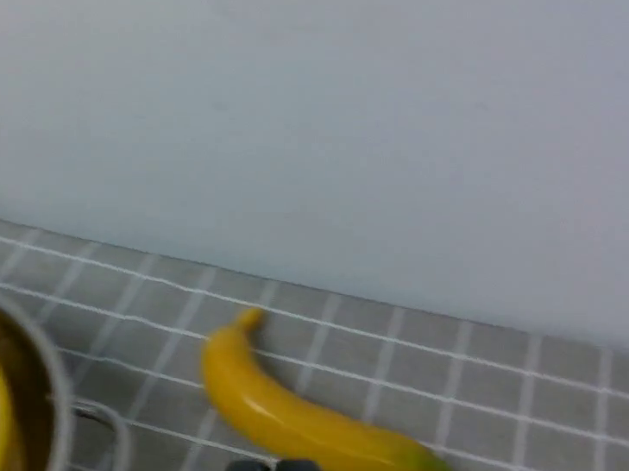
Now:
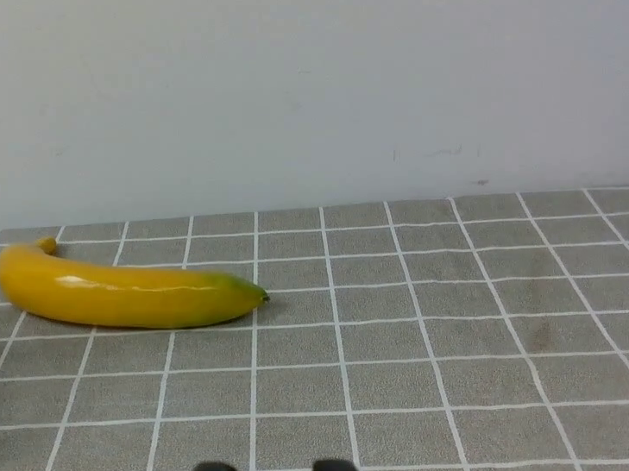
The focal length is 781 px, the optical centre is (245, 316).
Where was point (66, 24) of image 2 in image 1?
[323, 124]
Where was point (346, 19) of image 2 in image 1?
out of view
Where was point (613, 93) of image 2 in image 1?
out of view
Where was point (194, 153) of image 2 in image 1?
[416, 257]
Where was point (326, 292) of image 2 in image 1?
out of view
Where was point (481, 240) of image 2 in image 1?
out of view
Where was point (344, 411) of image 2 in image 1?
out of view
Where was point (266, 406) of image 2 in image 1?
out of view
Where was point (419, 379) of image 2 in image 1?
out of view
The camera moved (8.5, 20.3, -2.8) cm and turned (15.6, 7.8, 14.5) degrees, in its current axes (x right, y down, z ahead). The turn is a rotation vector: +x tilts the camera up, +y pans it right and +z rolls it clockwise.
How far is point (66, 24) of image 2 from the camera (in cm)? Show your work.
Match in image 1: (323, 124)
Lens distortion: small
Corrected for the turn = (323, 124) rotated by (-15.6, -7.8, -14.5) degrees = (194, 339)
Parallax in y = 339 − 24 = 315 px
Pixels from centre = 339 − 316 = 23 px
Depth = (focal length × move down − pixels from centre × move ahead) ÷ parallax = (781 × 20.3 − 23 × (-2.8)) ÷ 315 = (15854.3 − (-64.4)) ÷ 315 = 15918.7 ÷ 315 = 50.5 cm
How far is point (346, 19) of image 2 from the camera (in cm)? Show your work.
Match in image 1: out of view, so can't triangulate
Estimated depth ≈ 50.5 cm
